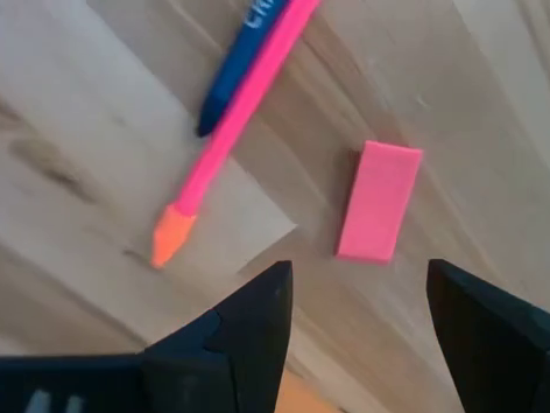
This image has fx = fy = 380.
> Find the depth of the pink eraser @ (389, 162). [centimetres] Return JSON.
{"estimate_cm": 13.8}
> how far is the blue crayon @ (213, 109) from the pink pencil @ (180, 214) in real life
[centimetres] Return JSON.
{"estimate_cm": 4.1}
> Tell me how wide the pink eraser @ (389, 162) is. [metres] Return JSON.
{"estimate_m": 0.021}
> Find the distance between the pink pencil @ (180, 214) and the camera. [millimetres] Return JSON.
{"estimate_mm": 138}
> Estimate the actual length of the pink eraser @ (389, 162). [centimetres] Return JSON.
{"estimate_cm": 4.7}
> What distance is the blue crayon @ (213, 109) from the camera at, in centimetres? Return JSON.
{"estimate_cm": 12.4}
